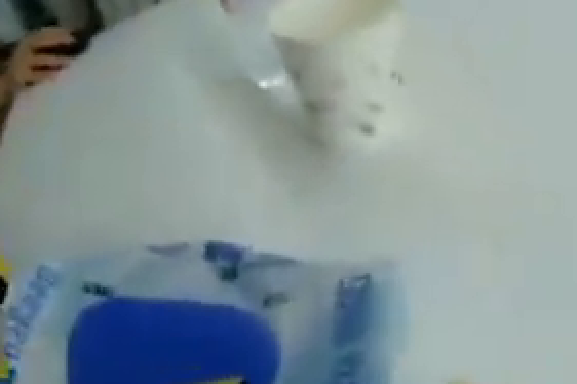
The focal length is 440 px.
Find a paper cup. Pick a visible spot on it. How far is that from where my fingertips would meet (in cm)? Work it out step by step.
Where the fingertips would meet: pixel (376, 375), depth ≈ 12.8 cm
Paper cup: pixel (329, 56), depth ≈ 19.3 cm
Forward = object depth − fingertip depth = 19.3 − 12.8 = 6.5 cm
Right of the fingertips ≈ -1.6 cm
Down from the fingertips ≈ -12.0 cm
Total distance = √(forward² + right² + down²) = √(6.5² + (-1.6)² + (-12.0)²) = 13.7 cm
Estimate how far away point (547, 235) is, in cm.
18.6
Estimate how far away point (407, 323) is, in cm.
17.0
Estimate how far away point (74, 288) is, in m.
0.203
